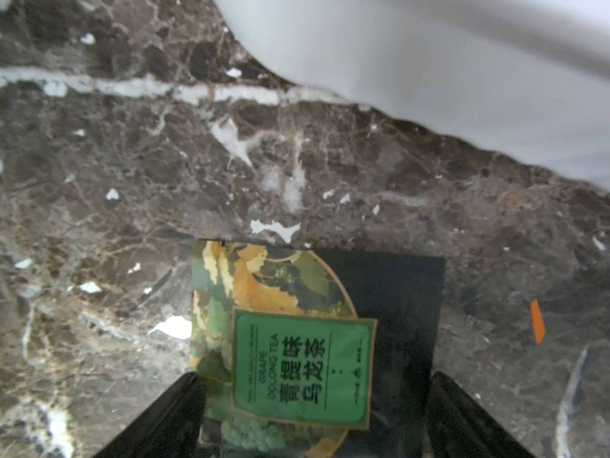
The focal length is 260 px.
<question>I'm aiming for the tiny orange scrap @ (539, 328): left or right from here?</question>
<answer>Right.</answer>
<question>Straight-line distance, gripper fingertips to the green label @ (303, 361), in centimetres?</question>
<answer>About 1.2 cm.</answer>
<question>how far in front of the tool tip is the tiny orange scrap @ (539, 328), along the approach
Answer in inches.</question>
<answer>About 0.4 in.</answer>
